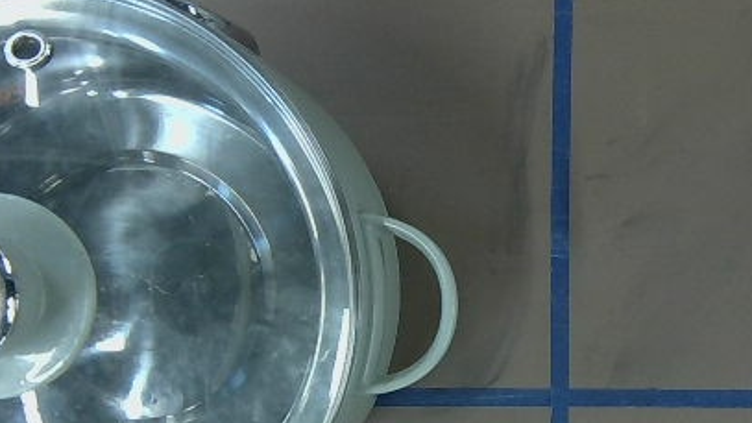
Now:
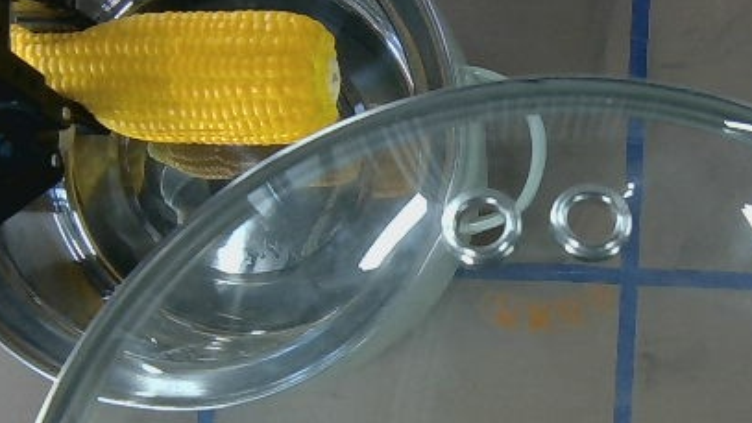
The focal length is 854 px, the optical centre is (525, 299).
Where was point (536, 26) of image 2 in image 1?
[452, 139]
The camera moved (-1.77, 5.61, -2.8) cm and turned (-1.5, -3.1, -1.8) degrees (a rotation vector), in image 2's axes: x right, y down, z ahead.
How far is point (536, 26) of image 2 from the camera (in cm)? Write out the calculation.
Same point in image 1: (452, 139)
Lens distortion: small
Without the rotation = (452, 139) rotated by (1.5, 3.1, 1.8) degrees = (504, 115)
Parallax in y = 115 - 26 = 89 px
Pixels from centre = 115 - 299 = -184 px
Depth = (focal length · move down - pixels from centre · move ahead) / parallax = (854 · 5.61 - (-184) · (-2.8)) / 89 = (4790.94 - 515.2) / 89 = 4275.74 / 89 = 48.0 cm
